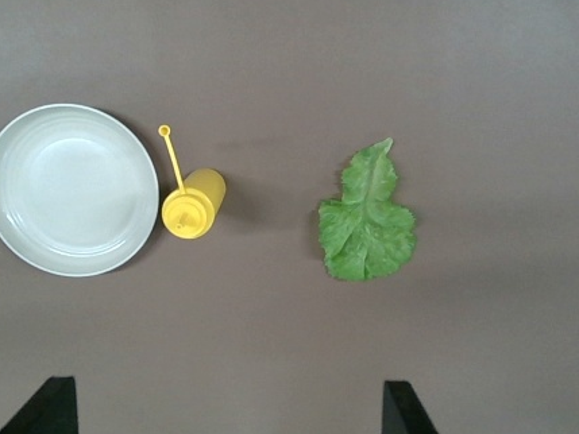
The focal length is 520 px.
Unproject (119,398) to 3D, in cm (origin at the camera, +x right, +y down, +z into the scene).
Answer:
(-21.8, 23.2, 66.4)

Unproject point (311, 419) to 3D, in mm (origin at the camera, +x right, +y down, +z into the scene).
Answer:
(27, 262, 682)

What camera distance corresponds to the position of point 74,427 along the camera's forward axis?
0.497ft

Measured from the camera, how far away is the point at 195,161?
23.58 inches

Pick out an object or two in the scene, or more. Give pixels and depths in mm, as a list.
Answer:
- table (482, 241): 636 mm

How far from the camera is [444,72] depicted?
58.8 centimetres

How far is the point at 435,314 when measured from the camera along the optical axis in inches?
25.79

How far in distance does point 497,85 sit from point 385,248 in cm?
22.4

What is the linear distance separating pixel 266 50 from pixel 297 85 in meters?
0.052

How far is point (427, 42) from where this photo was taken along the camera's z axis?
0.580 metres

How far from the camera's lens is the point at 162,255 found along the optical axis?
2.044 feet

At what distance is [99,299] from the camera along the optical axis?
0.633m

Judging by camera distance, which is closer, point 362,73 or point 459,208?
point 362,73

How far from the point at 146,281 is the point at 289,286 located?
17.4 centimetres

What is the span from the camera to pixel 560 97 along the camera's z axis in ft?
1.969

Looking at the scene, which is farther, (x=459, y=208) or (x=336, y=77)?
(x=459, y=208)

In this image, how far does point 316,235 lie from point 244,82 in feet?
0.643

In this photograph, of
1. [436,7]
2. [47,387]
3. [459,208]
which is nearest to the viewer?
[47,387]
